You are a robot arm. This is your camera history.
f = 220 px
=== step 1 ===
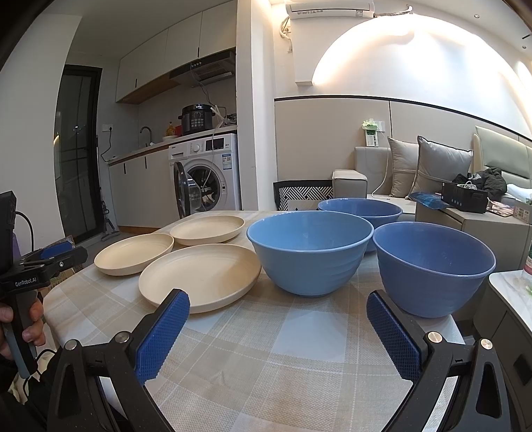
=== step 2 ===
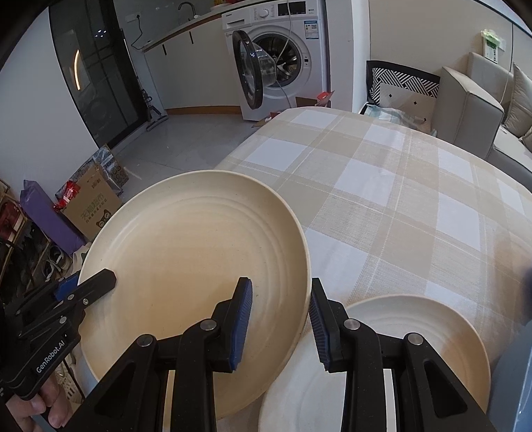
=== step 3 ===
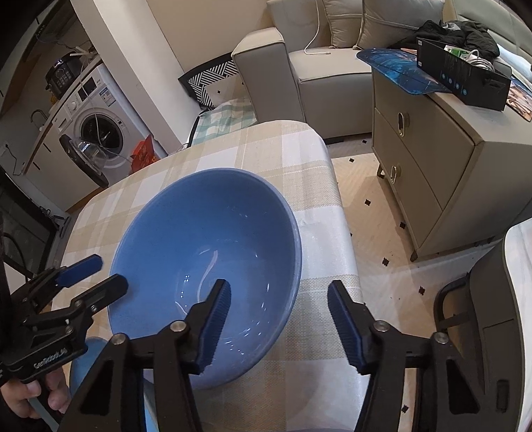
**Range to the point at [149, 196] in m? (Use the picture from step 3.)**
Close to 0.35 m.

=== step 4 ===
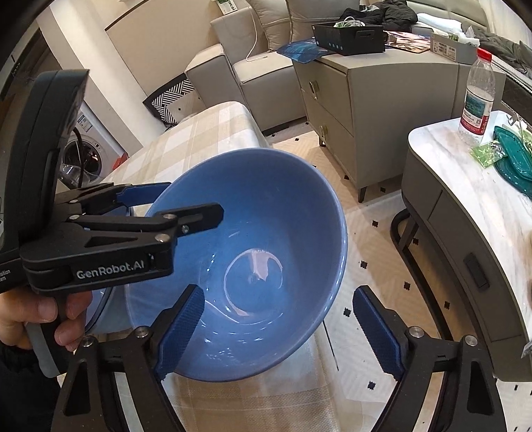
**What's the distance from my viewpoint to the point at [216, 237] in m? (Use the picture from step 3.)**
Estimated at 0.20 m.

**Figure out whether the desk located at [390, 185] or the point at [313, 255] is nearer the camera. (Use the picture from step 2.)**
The point at [313, 255] is the nearer one.

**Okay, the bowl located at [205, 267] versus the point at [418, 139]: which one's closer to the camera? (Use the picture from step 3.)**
The bowl located at [205, 267] is the nearer one.

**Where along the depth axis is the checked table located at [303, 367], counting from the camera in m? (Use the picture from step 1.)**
Maybe 0.15 m.

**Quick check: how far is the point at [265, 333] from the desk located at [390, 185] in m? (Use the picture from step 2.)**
About 0.24 m apart.

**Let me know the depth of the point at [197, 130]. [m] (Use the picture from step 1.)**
Approximately 1.59 m.

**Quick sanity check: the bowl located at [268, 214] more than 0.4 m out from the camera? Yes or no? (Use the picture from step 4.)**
no

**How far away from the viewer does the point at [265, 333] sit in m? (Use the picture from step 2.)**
0.12 m from the camera.

